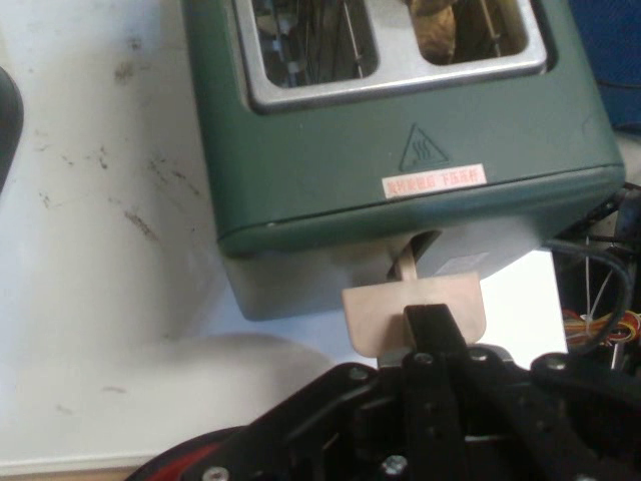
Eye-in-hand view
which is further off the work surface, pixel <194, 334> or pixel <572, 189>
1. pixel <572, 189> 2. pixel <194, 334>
1. pixel <572, 189>

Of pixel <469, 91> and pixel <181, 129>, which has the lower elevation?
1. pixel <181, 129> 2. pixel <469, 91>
1. pixel <181, 129>

